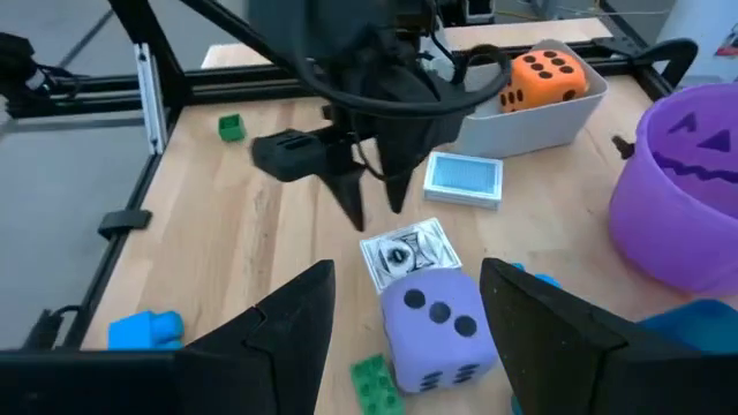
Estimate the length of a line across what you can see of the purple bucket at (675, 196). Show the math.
True size ≈ 18.0 cm
Edges: (674, 95), (674, 285)
Apparent size = 285 − 95 = 190 px
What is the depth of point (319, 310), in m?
0.084
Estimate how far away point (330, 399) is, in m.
0.324
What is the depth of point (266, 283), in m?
0.398
